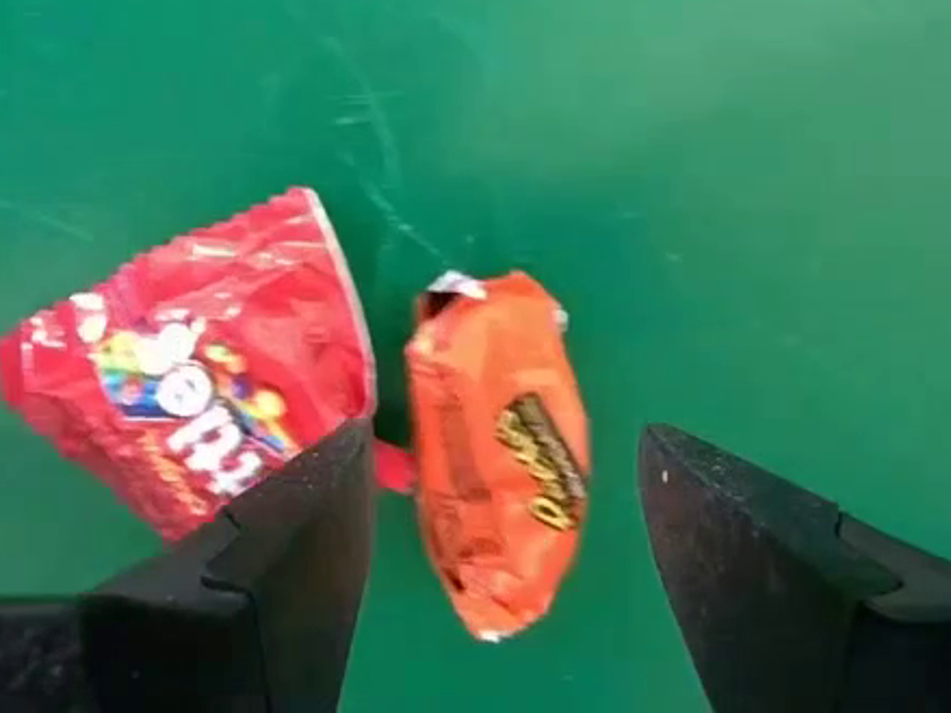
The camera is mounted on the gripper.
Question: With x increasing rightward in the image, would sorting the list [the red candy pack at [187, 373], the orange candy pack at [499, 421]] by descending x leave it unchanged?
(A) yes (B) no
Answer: B

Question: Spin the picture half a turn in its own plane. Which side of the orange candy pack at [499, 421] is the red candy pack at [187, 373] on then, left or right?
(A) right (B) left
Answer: A

